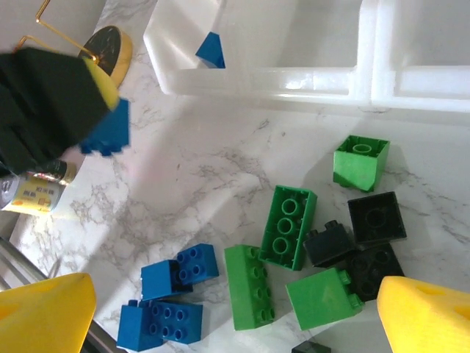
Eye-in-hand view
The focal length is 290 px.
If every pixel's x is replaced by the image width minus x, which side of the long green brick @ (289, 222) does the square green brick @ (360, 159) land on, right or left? left
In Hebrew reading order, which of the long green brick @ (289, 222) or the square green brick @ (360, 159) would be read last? the long green brick
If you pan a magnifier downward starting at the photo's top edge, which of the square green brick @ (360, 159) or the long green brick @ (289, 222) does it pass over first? the square green brick
